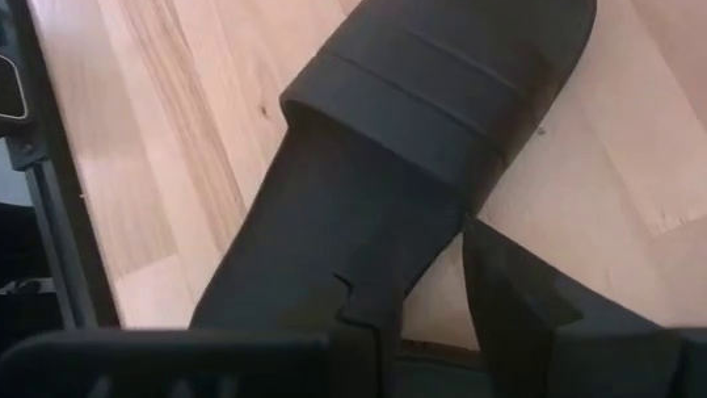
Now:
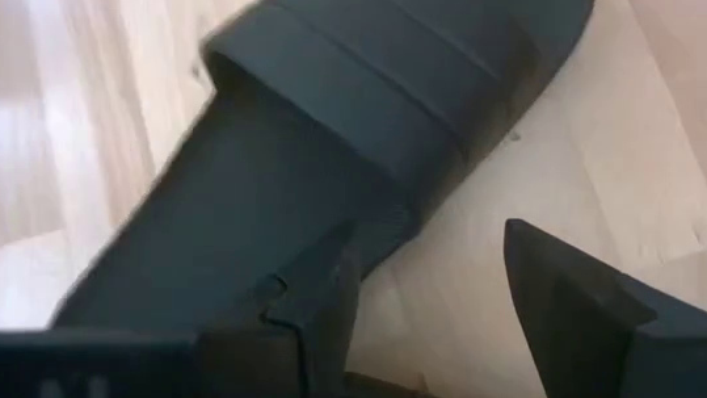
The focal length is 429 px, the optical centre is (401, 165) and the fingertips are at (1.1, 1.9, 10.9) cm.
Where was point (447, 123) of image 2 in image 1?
[482, 133]
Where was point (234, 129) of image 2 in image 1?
[309, 157]
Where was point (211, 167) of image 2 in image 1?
[296, 189]
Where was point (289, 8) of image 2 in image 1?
[342, 56]
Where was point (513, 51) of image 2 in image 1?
[527, 67]
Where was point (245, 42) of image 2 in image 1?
[316, 88]
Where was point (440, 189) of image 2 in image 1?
[486, 187]
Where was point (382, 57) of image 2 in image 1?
[423, 86]
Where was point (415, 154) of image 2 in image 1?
[461, 162]
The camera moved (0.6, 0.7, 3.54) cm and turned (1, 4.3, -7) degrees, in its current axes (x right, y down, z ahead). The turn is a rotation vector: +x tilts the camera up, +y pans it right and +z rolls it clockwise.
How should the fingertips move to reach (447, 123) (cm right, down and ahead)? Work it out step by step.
In image 1: (482, 133)
Lens distortion: small
Corrected for the turn = (482, 133) rotated by (-1, -4.3, 7) degrees = (452, 149)
Disparity in y = 149 - 123 = 26 px
Pixels from centre = 149 - 165 = -16 px
Depth = (focal length * move down - pixels from centre * move ahead) / disparity = (429 * 0.7 - (-16) * 3.54) / 26 = (300.3 - (-56.64)) / 26 = 356.94 / 26 = 13.7 cm
Right of the camera = (x - centre x) * depth / focal length = (447 - 401) * 13.7 / 429 = 1.5 cm
Down from the camera = (y - centre y) * depth / focal length = (123 - 165) * 13.7 / 429 = -1.3 cm
From the fingertips = (right, down, depth) - fingertips = (1.5, -1.3, 13.7) - (1.1, 1.9, 10.9) = (0.4, -3.2, 2.8) cm
If I closed now, would that point be between the fingertips? no
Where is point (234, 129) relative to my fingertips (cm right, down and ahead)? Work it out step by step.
In image 1: (309, 157)
Lens distortion: small
Corrected for the turn = (309, 157) rotated by (-1, -4.3, 7) degrees = (276, 151)
Disparity in x = 276 - 234 = 42 px
Pixels from centre = 276 - 401 = -125 px
Depth = (focal length * move right - pixels from centre * move ahead) / disparity = (429 * 0.6 - (-125) * 3.54) / 42 = (257.4 - (-442.5)) / 42 = 699.9 / 42 = 16.7 cm
Right of the camera = (x - centre x) * depth / focal length = (234 - 401) * 16.7 / 429 = -6.5 cm
Down from the camera = (y - centre y) * depth / focal length = (129 - 165) * 16.7 / 429 = -1.4 cm
From the fingertips = (right, down, depth) - fingertips = (-6.5, -1.4, 16.7) - (1.1, 1.9, 10.9) = (-7.6, -3.3, 5.8) cm
If I closed now, would that point be between the fingertips? no
